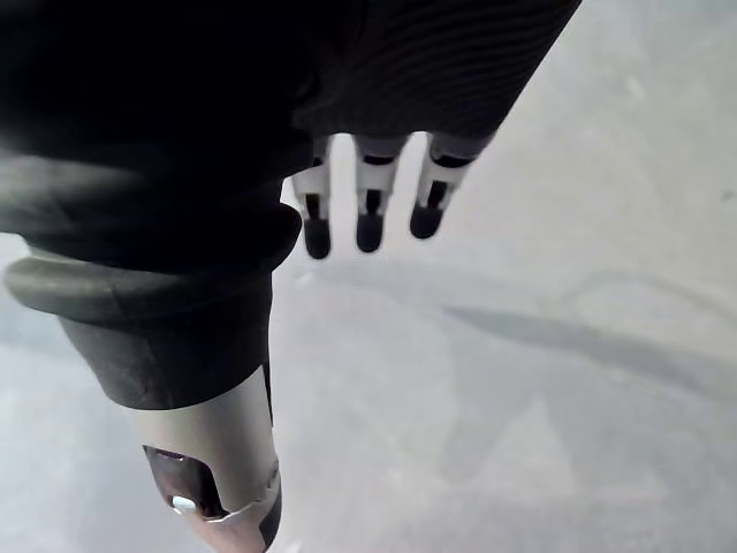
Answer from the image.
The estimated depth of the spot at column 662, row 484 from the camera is 230 millimeters.
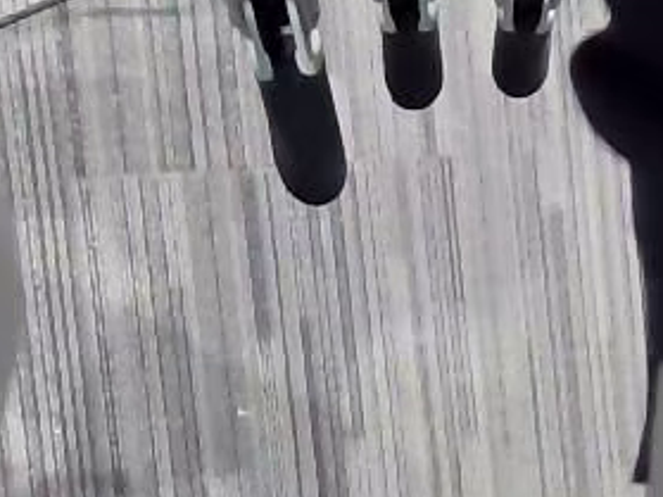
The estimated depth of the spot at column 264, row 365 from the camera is 576 millimeters.
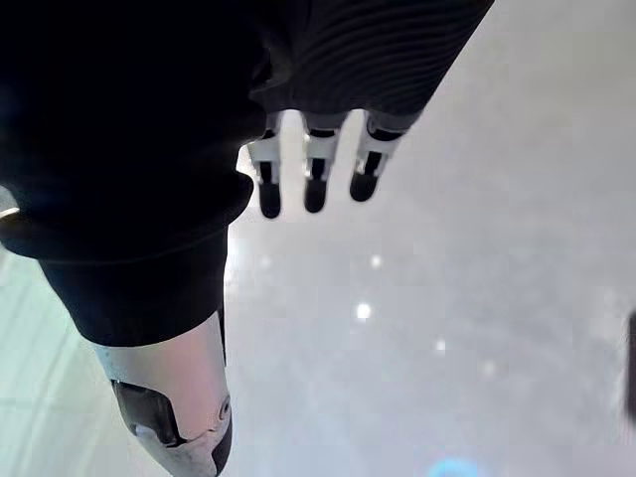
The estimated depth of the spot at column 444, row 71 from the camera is 68 millimeters.
